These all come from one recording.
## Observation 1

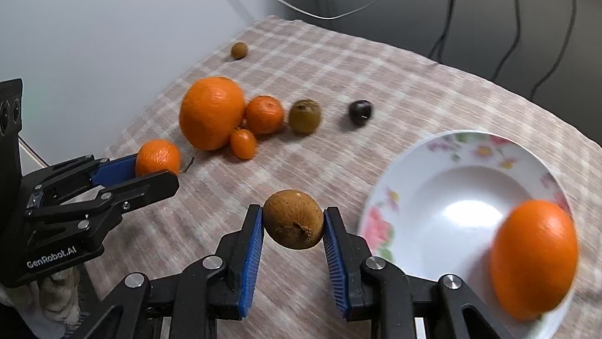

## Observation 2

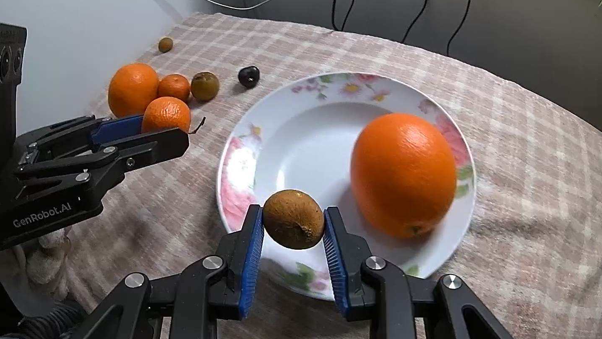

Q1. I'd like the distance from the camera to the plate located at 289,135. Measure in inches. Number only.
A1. 8.3

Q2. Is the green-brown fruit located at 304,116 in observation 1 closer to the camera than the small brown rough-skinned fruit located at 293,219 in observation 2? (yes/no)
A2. no

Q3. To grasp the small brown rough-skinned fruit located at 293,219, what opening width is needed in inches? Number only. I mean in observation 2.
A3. 1.1

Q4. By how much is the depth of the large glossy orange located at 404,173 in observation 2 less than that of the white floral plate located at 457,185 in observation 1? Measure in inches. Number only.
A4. 1.9

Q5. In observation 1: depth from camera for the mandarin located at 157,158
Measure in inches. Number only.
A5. 6.0

